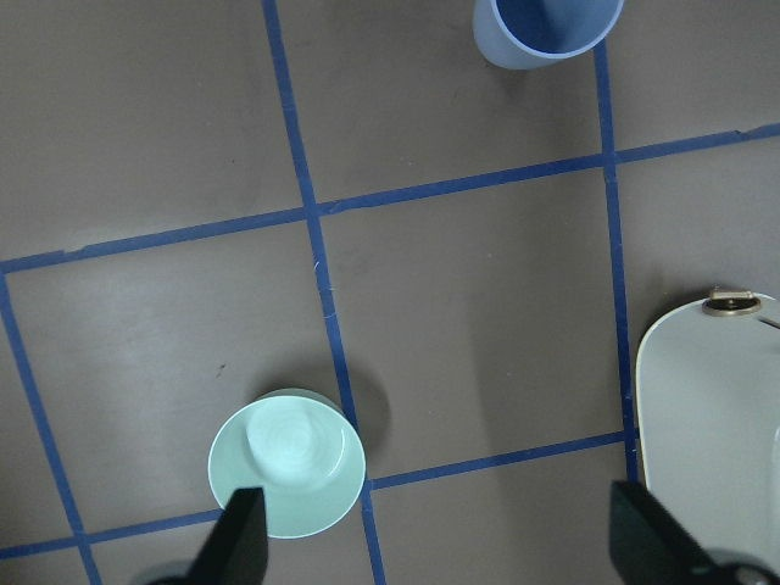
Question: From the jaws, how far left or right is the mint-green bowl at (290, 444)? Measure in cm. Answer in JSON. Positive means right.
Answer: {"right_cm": -9.8}

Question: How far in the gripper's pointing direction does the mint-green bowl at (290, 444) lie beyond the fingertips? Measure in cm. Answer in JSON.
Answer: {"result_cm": 30.2}

